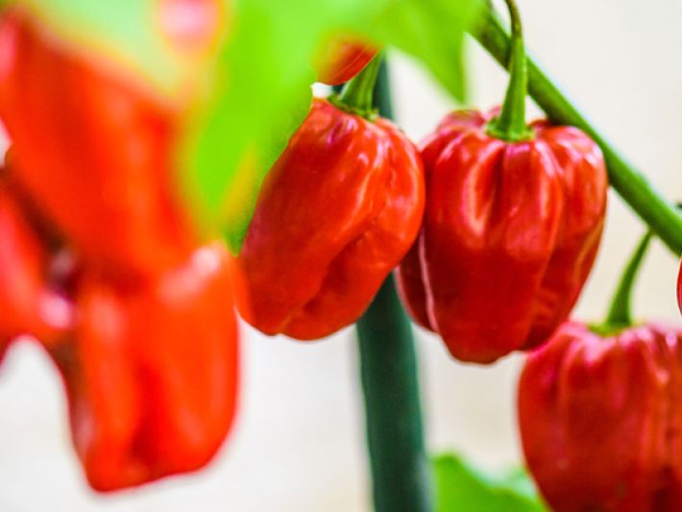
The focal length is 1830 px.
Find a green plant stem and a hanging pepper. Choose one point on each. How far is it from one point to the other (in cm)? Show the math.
Green plant stem: pixel (614, 159), depth ≈ 37.0 cm
Hanging pepper: pixel (503, 227), depth ≈ 35.8 cm
Offset across the image ≈ 2.6 cm
Depth offset = 37.0 - 35.8 = 1.2 cm
Total distance = √(offset across the image² + depth offset²) = √(2.6² + 1.2²) = 2.9 cm
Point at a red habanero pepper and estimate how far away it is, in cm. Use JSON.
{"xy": [329, 224], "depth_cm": 33.5}
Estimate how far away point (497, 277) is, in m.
0.36
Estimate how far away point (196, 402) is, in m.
0.26
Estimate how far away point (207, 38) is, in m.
0.23
